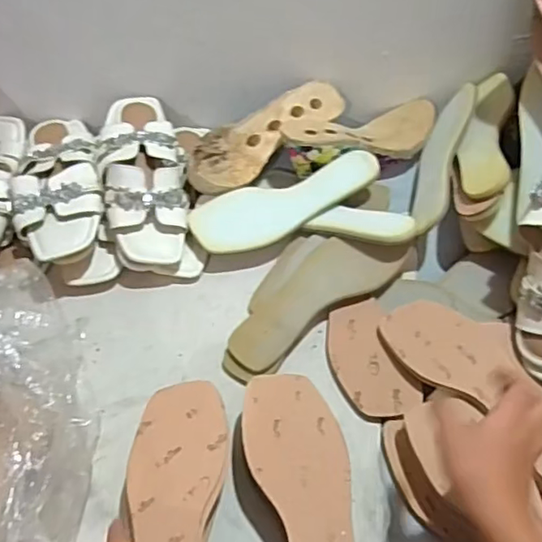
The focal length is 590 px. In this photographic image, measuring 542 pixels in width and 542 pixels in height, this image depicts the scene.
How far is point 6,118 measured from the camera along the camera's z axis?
787 mm

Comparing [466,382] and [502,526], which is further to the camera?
[466,382]

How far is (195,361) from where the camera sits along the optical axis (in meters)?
0.66

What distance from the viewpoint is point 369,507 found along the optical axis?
548 millimetres

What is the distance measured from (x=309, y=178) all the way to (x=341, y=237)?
9.0 centimetres

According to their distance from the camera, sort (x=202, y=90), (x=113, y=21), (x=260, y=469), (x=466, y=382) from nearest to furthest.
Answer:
(x=260, y=469), (x=466, y=382), (x=113, y=21), (x=202, y=90)

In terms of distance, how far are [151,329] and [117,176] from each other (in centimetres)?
18.5

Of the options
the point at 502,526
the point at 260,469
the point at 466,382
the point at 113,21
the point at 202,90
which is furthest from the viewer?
the point at 202,90

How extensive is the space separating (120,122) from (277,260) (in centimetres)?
27.3

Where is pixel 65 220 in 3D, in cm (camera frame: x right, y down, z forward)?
(-24.1, -5.9, 69.5)

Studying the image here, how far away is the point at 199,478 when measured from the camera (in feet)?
1.71

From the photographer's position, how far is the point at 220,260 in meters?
0.73

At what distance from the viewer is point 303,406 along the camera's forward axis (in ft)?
1.82

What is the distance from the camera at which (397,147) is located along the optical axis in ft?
2.62

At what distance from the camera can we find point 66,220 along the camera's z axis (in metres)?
0.69

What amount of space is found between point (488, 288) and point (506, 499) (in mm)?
315

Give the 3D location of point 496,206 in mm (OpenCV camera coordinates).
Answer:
(249, -71, 663)

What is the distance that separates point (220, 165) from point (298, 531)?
0.44m

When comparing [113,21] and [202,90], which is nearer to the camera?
[113,21]

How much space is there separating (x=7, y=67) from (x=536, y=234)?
26.43 inches

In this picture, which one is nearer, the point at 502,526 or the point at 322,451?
the point at 502,526

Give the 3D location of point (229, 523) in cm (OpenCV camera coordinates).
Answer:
(-4.0, 23.9, 55.2)

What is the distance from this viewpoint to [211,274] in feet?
2.35
